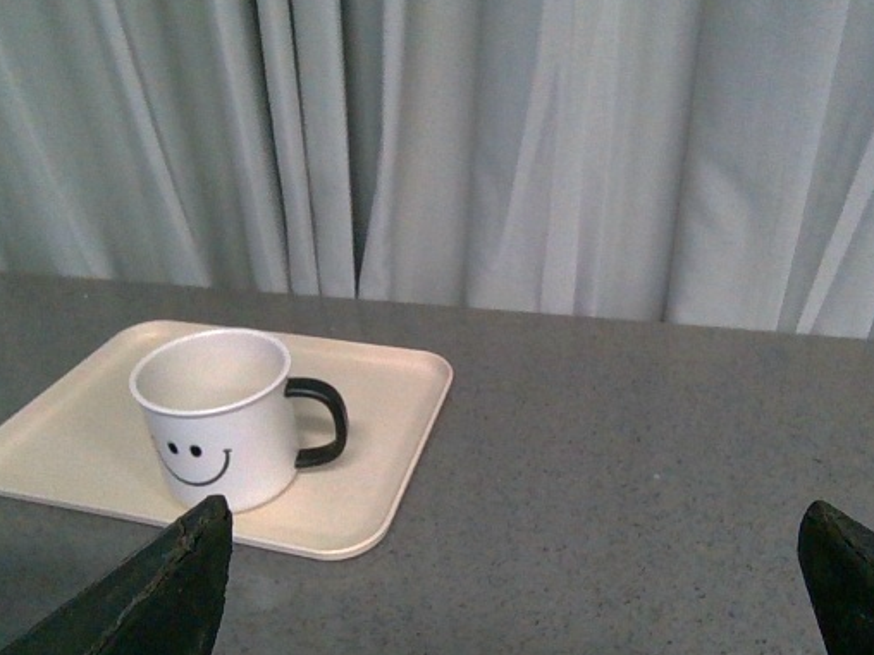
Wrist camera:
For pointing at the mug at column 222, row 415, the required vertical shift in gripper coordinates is down.
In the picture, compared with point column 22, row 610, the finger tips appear higher.
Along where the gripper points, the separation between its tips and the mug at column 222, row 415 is 9.5 in.
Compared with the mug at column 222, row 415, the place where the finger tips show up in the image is lower.
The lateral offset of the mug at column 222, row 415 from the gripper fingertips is 5.6 in to the left.
